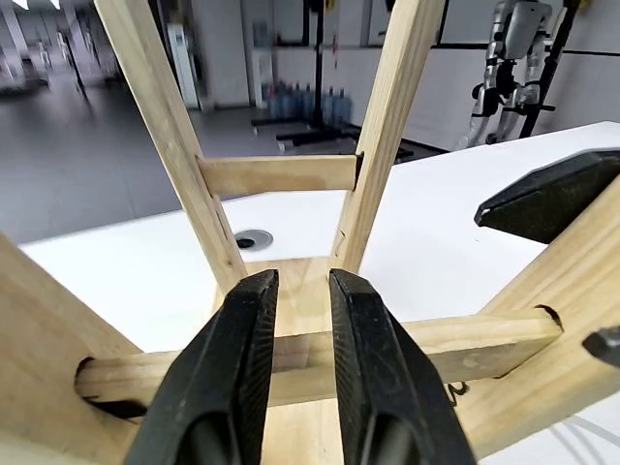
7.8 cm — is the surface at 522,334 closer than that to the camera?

no

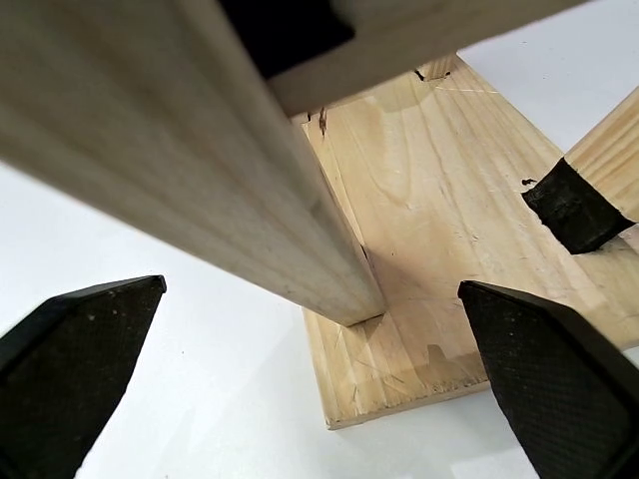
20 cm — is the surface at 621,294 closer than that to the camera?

yes

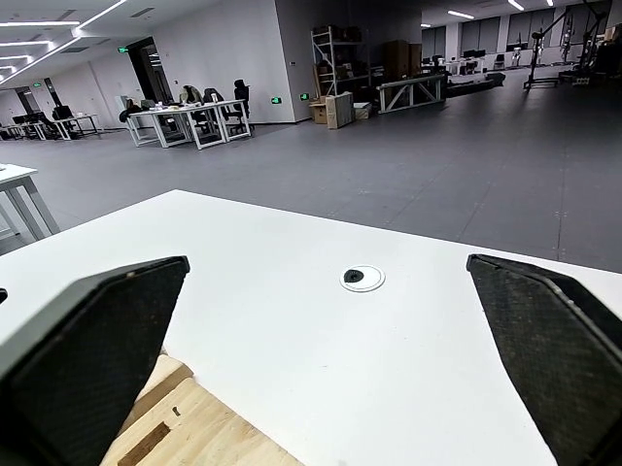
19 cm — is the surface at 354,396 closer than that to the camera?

no

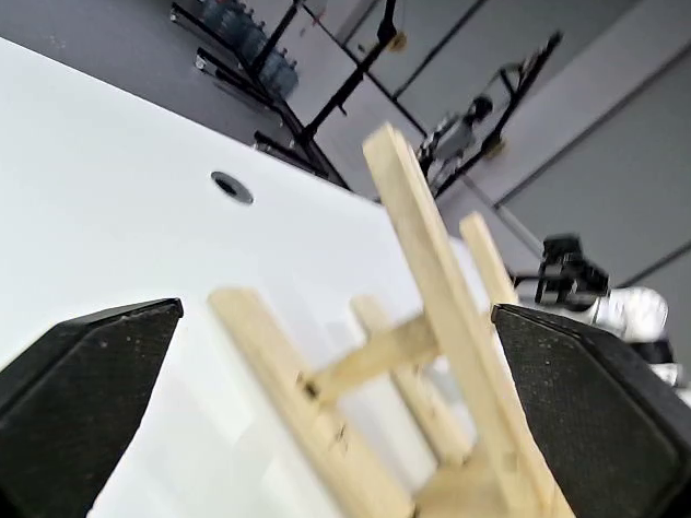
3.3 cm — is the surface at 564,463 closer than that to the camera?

no

